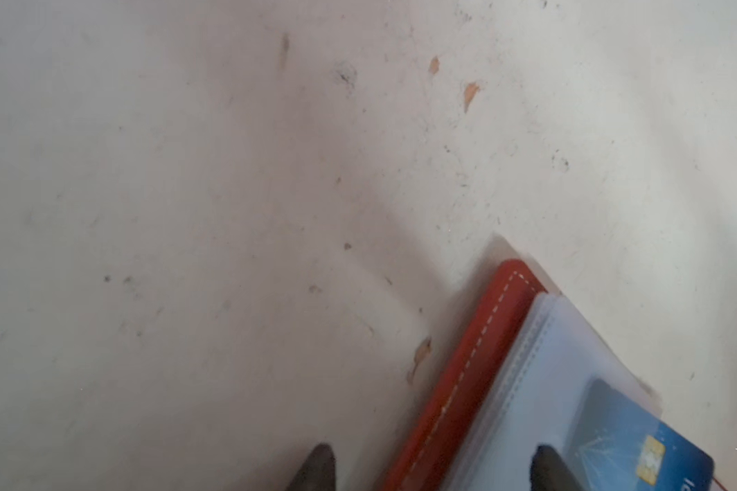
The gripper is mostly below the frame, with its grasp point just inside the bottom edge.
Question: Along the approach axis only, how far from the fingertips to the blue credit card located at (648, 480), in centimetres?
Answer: 2.3

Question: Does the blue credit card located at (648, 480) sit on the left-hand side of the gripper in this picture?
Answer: No

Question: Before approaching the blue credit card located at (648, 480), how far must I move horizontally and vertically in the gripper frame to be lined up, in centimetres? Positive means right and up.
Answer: (6.1, -3.4)

